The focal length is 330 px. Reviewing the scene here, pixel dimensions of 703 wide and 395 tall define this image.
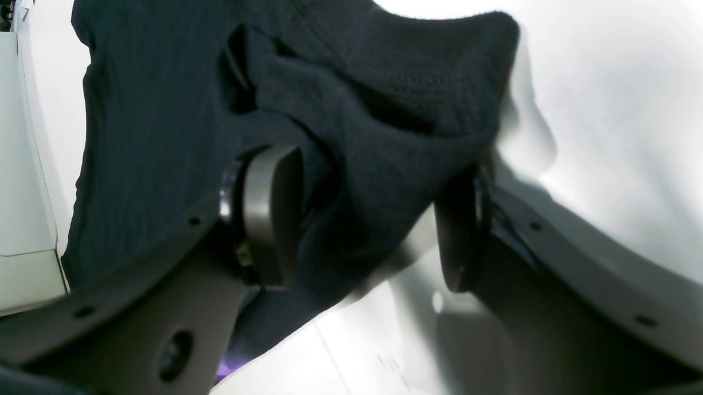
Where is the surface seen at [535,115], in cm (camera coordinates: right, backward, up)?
(5.5, -9.5, 2.4)

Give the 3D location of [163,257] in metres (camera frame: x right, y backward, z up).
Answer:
(-0.039, -0.069, -0.012)

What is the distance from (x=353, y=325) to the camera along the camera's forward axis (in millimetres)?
154

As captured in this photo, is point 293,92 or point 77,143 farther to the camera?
point 77,143

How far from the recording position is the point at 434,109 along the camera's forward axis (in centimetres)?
10.1

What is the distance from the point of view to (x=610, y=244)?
0.285 feet

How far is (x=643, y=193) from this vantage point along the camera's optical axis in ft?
0.27

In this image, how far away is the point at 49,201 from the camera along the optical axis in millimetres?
642

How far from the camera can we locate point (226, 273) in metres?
0.08

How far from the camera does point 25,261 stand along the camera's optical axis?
0.62 meters

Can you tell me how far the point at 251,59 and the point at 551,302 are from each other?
154 mm

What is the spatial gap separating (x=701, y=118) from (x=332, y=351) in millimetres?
164

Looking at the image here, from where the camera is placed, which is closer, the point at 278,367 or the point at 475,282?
the point at 475,282

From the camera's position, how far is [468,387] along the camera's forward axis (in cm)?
12.0

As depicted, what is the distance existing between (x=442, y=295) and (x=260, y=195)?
80mm

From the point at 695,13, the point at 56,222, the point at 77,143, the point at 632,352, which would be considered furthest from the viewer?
the point at 56,222

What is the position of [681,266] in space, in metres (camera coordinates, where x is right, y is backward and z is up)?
(0.083, -0.078, -0.017)

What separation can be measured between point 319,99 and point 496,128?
0.07 m

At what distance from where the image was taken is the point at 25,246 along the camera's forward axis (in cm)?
62.5

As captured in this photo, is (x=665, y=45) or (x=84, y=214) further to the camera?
(x=84, y=214)

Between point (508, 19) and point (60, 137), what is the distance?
0.64 metres

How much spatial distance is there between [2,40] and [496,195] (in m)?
1.05

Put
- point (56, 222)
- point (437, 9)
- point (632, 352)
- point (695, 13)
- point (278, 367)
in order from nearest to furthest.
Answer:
point (632, 352), point (695, 13), point (437, 9), point (278, 367), point (56, 222)
